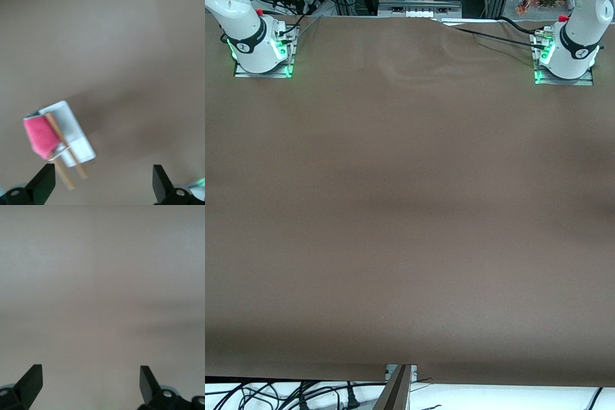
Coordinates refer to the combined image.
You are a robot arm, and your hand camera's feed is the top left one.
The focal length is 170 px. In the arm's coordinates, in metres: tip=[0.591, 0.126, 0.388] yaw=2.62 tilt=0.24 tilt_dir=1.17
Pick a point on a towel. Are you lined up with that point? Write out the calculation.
Towel: at (40, 136)
Where the gripper would land: (108, 84)
Gap right in the picture ≈ -0.179 m
Gap up in the picture ≈ -0.100 m
Picture right, in the arm's axes = (cos(yaw), sin(yaw)) = (cos(2.62), sin(2.62)) = (-0.867, 0.498)
Picture up, in the arm's axes = (-sin(yaw), cos(yaw)) = (-0.498, -0.867)
Move = gap right × picture right + gap up × picture up = -0.179 × (-0.867, 0.498) + (-0.100) × (-0.498, -0.867) = (0.205, -0.002) m
Goal = tip + move = (0.591, 0.126) + (0.205, -0.002) = (0.796, 0.124) m
Length of the move = √(0.205² + (-0.002)²) = 0.205 m
Lined up (within 0.02 m)? 0.205 ≥ 0.02, so no
